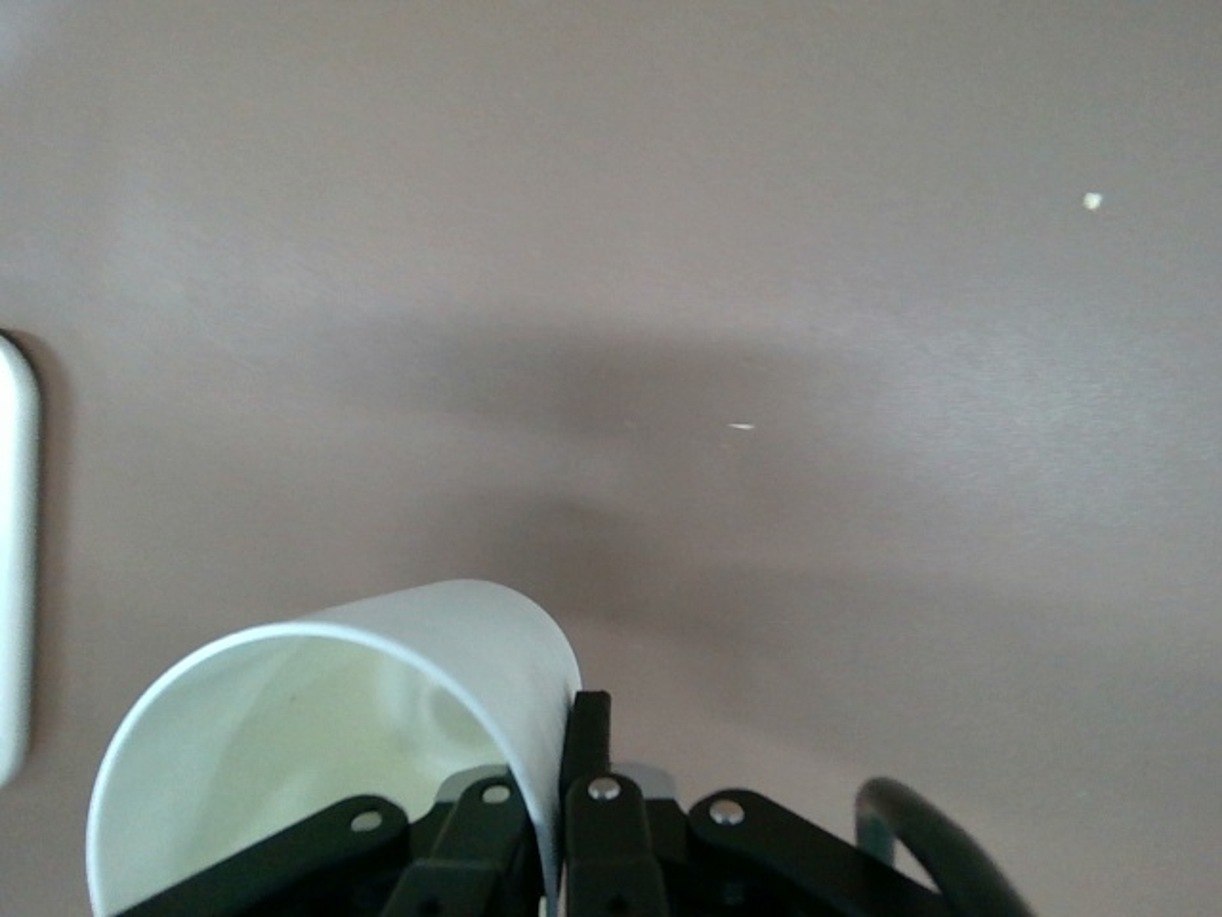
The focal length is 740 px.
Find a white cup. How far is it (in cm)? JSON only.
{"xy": [384, 696], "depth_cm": 18.4}
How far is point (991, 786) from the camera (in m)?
0.244
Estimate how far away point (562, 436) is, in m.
0.270
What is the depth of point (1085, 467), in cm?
23.0
